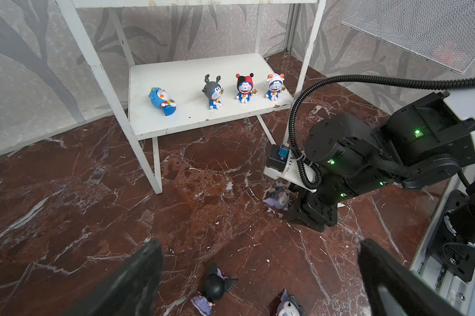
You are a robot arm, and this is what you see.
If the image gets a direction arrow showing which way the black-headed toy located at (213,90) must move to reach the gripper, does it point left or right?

right

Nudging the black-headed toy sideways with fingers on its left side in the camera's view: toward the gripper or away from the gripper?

toward the gripper

